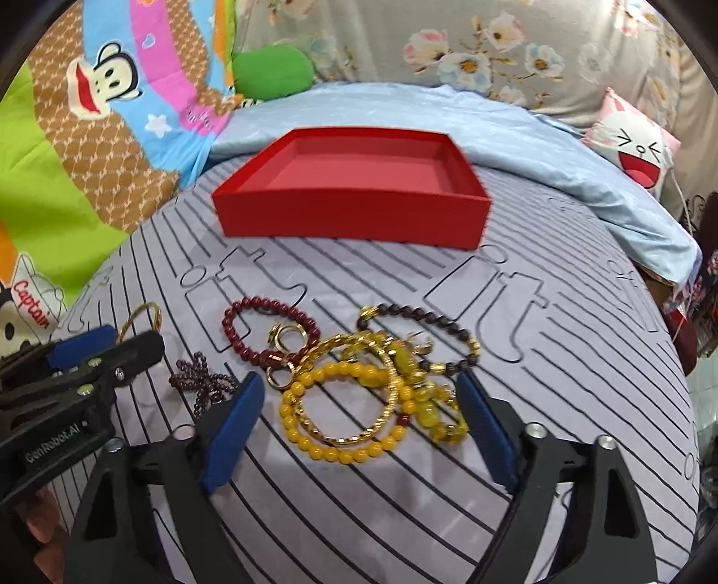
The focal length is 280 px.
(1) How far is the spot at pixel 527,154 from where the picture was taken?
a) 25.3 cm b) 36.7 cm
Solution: b) 36.7 cm
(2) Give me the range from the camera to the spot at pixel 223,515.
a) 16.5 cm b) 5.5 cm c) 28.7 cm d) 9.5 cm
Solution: d) 9.5 cm
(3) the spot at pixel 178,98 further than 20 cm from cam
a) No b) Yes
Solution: b) Yes
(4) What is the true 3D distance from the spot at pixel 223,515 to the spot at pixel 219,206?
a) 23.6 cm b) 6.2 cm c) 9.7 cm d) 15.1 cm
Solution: a) 23.6 cm
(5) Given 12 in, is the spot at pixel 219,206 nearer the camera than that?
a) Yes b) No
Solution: a) Yes
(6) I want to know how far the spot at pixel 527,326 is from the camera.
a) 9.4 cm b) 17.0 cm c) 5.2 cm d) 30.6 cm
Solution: b) 17.0 cm
